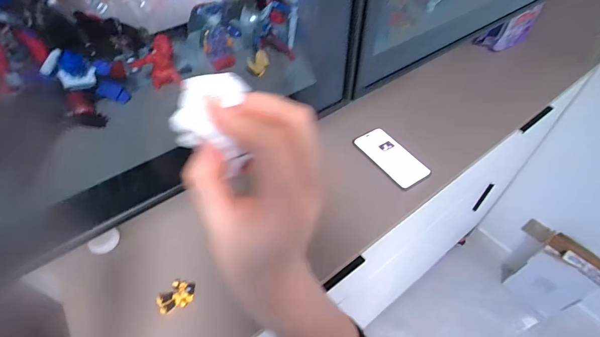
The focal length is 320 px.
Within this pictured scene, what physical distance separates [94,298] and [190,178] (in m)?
0.47

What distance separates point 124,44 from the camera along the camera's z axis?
0.809 ft

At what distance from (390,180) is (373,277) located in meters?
1.22

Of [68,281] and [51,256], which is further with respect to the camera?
[68,281]

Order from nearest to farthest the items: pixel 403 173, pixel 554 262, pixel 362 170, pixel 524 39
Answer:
pixel 403 173 < pixel 362 170 < pixel 524 39 < pixel 554 262

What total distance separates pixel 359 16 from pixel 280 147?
112mm

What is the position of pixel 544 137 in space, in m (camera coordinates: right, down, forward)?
(0.910, -0.115, 1.196)

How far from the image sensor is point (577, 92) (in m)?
1.09

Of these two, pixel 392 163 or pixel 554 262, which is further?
pixel 554 262

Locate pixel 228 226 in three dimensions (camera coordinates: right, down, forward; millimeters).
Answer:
(-40, 32, 179)

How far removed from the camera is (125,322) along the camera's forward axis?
0.48 meters

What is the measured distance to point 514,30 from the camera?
37.93 inches

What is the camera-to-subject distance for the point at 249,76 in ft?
0.85

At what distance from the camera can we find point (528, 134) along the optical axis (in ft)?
4.24

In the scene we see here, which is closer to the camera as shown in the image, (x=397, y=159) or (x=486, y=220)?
(x=397, y=159)

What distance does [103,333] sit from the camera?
48.3 centimetres

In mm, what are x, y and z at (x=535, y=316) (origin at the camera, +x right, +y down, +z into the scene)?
(983, 617, 1342)

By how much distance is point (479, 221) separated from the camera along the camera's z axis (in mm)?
1761

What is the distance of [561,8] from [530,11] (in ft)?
0.27

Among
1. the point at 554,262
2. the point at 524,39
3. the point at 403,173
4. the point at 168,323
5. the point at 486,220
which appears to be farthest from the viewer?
the point at 486,220

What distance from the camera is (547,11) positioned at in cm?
96.1

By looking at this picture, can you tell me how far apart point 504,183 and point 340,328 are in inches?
65.03

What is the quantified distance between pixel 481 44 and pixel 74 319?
1.23 metres
